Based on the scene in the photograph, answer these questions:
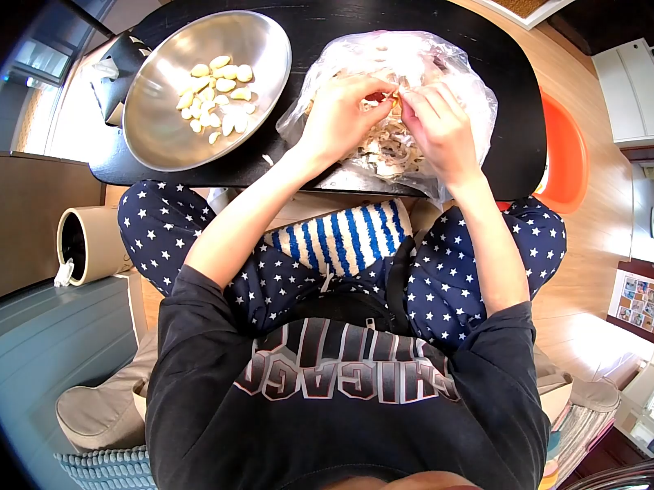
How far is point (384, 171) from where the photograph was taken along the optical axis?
330mm

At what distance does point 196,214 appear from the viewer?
0.345 metres

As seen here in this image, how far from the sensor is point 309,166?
24.4 cm

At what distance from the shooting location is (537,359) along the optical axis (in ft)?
2.174

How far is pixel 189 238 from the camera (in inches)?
12.17

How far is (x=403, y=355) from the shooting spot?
0.295 metres

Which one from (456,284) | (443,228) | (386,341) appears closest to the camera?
(386,341)

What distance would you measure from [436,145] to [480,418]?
0.924 feet

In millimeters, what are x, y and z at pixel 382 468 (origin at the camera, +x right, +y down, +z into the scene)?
(40, 177, 136)

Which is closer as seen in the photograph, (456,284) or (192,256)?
(192,256)

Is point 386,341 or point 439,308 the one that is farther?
point 439,308

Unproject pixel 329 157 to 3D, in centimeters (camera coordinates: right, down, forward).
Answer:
(0.1, -8.9, 24.6)

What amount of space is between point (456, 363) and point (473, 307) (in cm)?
9.2

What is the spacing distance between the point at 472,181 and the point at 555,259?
0.200 metres

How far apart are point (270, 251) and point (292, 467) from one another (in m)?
0.322

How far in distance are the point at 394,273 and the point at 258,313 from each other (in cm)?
25.2

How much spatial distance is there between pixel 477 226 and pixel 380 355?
0.199m

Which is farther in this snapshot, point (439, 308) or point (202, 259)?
point (439, 308)

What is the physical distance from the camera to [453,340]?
358 millimetres

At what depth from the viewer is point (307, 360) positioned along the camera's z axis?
0.278 m

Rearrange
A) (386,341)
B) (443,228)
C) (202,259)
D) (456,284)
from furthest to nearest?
1. (443,228)
2. (456,284)
3. (386,341)
4. (202,259)

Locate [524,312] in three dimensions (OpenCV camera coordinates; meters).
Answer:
(0.252, 0.086, 0.241)

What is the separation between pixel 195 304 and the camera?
0.243 m
